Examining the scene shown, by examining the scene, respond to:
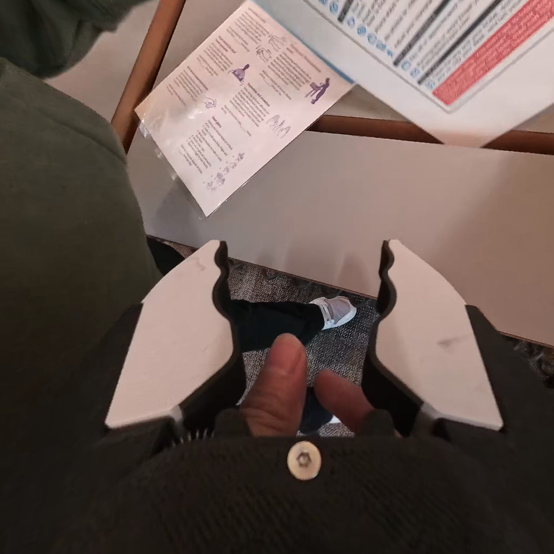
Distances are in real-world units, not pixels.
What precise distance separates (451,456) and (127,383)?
0.225ft

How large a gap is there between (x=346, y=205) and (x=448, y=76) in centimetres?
13.2

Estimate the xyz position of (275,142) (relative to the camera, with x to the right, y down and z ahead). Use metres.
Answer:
(0.000, -0.154, 0.320)

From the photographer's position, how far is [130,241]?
0.668 ft

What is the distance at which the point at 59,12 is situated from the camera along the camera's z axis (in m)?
0.23

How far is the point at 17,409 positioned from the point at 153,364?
0.10 m

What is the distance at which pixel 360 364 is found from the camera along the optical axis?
0.92 metres

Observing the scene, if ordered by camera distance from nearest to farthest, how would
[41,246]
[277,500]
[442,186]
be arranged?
[277,500] < [41,246] < [442,186]

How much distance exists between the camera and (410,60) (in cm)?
21.4

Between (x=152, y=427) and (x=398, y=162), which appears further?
(x=398, y=162)

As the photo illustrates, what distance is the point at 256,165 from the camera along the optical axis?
32.4 centimetres

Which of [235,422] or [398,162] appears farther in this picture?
[398,162]

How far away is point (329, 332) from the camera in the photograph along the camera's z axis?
0.97 metres

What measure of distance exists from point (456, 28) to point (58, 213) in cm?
28.1

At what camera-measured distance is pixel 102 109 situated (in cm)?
40.6

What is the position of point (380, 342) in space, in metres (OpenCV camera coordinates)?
(0.028, 0.017, 0.076)

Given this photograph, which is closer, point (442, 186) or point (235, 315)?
point (442, 186)

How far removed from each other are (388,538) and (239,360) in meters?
0.04

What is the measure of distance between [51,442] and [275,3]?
31.4cm

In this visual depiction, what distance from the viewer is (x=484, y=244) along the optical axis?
0.756ft

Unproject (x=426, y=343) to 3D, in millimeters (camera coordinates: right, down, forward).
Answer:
(40, 17, 75)

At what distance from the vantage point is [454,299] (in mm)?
87

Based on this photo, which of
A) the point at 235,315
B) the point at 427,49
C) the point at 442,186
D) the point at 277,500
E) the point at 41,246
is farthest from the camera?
the point at 235,315
